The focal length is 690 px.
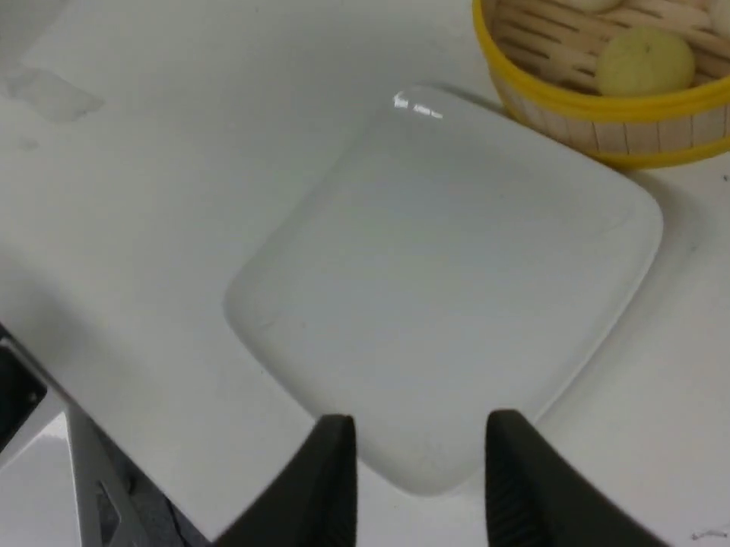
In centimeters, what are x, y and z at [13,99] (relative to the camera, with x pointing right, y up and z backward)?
(-38.9, 19.2, -78.6)

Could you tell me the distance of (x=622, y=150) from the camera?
0.421 metres

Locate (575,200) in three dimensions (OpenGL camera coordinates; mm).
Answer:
(134, 46, -437)

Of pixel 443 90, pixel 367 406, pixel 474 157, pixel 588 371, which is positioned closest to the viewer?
pixel 588 371

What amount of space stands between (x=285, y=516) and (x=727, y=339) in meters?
0.360

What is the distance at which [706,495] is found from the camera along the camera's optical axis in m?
0.349

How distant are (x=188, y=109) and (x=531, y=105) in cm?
34.7

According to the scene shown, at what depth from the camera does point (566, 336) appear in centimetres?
40.6

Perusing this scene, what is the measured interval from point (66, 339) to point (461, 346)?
1.158 ft

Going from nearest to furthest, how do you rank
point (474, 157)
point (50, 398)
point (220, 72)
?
1. point (474, 157)
2. point (50, 398)
3. point (220, 72)

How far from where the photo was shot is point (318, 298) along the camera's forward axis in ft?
1.615

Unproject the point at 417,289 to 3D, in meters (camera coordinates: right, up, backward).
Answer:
(0.036, -0.011, -0.462)

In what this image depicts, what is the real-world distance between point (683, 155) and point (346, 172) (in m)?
0.235

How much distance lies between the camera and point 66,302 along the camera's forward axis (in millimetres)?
613

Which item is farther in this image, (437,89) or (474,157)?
(437,89)

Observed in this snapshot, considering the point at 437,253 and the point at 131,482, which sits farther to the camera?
the point at 131,482

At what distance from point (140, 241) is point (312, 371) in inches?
8.95

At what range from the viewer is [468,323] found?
0.437 meters

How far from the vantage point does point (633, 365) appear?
39.0 centimetres

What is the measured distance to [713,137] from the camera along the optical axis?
40.3 cm

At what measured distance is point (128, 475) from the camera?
60.4cm

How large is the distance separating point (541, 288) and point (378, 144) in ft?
0.582

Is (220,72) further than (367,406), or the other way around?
(220,72)
